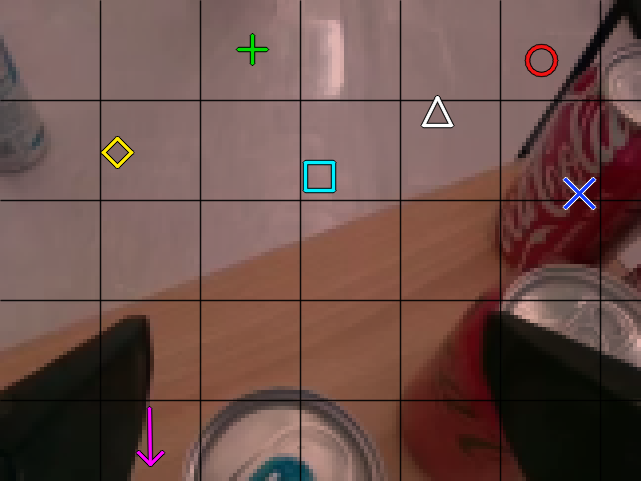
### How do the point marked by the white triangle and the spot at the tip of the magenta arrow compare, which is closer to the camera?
the spot at the tip of the magenta arrow

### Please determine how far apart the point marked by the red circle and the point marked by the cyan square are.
9.0 inches

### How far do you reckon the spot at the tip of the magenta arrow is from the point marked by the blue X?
9.0 inches

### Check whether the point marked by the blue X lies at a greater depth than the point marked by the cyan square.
no

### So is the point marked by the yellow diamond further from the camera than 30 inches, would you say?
no

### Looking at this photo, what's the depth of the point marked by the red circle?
19.6 inches

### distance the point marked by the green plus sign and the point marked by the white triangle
6.3 inches

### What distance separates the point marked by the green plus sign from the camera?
18.8 inches

